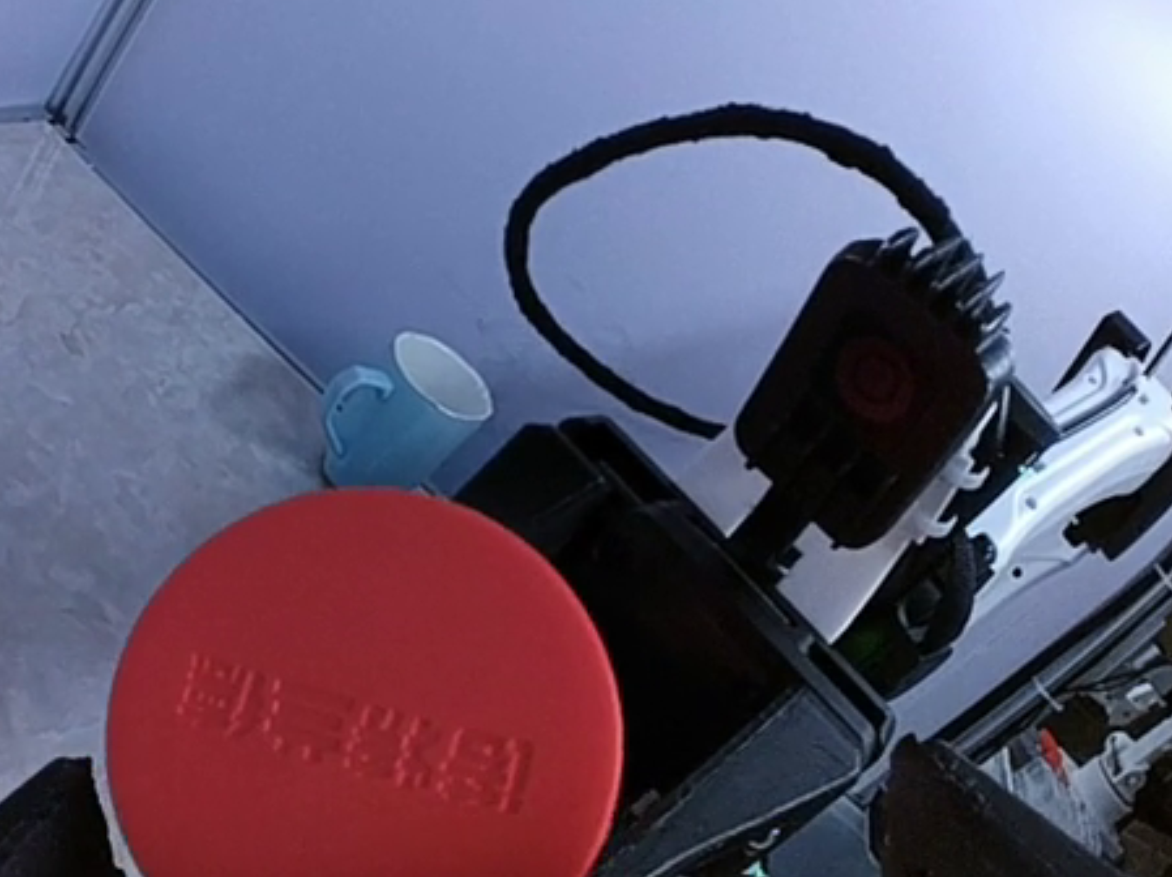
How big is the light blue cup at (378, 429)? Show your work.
Physical span ≈ 12.6 cm
Edge pixels: (328, 480), (456, 352)
Apparent span = √((456 - 328)² + (480 - 352)²) = 181 px
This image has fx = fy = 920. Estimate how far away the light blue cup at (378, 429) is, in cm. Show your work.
Distance from the camera = focal length × physical span / apparent span = 920 × 12.6 / 181 = 64.0 cm
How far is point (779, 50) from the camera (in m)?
0.632
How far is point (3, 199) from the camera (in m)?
0.626
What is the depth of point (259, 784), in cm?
7.6
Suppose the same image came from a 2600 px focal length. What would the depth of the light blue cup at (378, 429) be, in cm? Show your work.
Distance from the camera = focal length × physical span / apparent span = 2600 × 12.6 / 181 = 181.0 cm
